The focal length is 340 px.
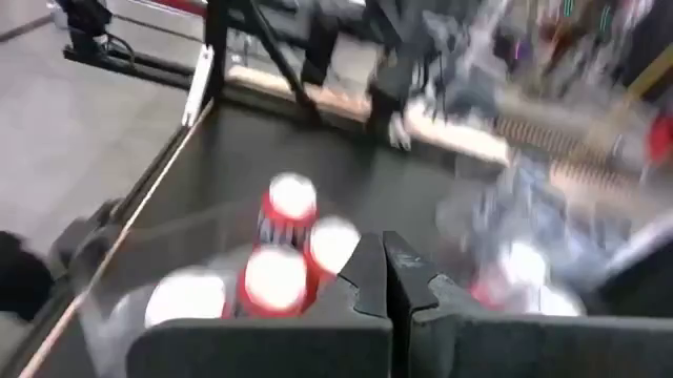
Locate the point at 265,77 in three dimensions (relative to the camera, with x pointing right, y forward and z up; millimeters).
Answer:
(-170, 770, 256)

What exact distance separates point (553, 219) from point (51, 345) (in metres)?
0.597

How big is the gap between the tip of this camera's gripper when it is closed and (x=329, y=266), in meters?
0.225

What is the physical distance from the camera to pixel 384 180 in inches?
26.47

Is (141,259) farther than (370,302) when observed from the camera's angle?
Yes

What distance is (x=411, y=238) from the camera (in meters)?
0.569

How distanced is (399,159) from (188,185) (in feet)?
1.415

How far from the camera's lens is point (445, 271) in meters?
0.536

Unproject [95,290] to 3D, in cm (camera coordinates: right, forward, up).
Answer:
(-26.3, 36.2, -10.7)

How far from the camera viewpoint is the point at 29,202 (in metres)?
1.213

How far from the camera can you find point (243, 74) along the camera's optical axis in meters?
0.753

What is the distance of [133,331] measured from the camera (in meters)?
0.344

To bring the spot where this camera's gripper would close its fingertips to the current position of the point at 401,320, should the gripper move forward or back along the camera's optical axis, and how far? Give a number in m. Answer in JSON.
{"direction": "back", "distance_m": 0.036}

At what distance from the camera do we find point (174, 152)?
1.818 ft

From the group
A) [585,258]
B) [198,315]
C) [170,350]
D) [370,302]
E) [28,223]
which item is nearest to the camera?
[170,350]

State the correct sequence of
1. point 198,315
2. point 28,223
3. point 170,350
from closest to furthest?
point 170,350 < point 198,315 < point 28,223

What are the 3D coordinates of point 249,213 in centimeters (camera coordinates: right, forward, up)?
(-13.5, 50.6, -3.5)

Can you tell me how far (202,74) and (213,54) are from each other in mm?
44

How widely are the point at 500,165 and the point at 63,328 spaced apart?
0.884 m

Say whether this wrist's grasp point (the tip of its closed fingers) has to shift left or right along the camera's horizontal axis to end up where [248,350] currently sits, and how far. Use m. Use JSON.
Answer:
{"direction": "left", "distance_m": 0.020}

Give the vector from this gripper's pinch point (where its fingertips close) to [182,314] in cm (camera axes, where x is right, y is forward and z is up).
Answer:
(-12.5, 13.7, -7.2)

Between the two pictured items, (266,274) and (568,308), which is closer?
(266,274)

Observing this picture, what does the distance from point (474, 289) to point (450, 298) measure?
0.455 metres

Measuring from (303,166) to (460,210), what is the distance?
1.043 ft

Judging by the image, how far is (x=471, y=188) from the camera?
0.745m

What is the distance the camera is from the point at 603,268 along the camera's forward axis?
472mm
